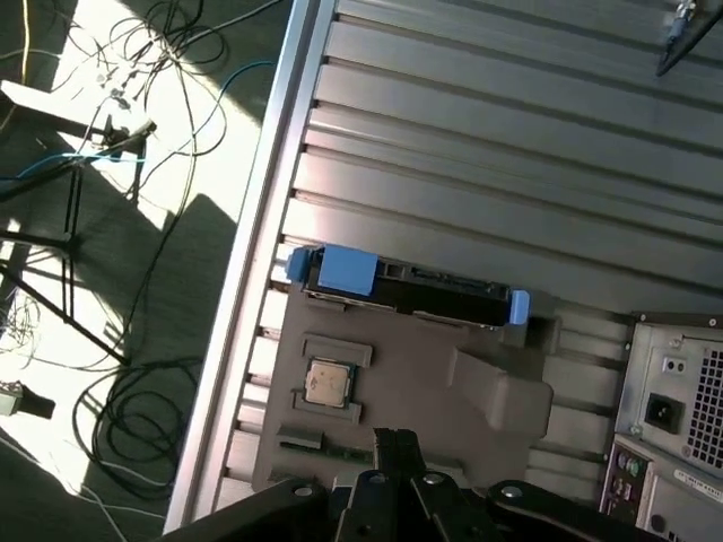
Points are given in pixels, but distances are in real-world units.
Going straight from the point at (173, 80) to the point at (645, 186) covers 122.4 cm.
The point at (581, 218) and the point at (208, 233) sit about 102.8 cm from each other.
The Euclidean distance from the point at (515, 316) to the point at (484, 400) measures 6.8 cm.
